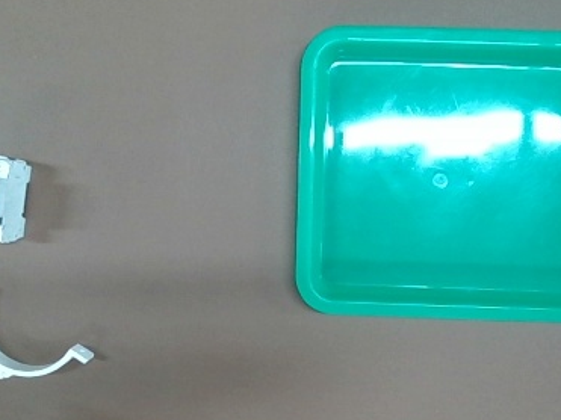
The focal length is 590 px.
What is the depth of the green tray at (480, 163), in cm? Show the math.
Physical span ≈ 26.2 cm
Opposite edges: (480, 317), (487, 30)
Span in the image = √((487 − 480)² + (317 − 30)²) = 287 px
Distance = focal length × physical span / span in the image = 590 × 26.2 / 287 = 53.9 cm
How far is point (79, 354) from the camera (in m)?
0.594
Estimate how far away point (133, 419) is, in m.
0.621
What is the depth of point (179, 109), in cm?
56.3
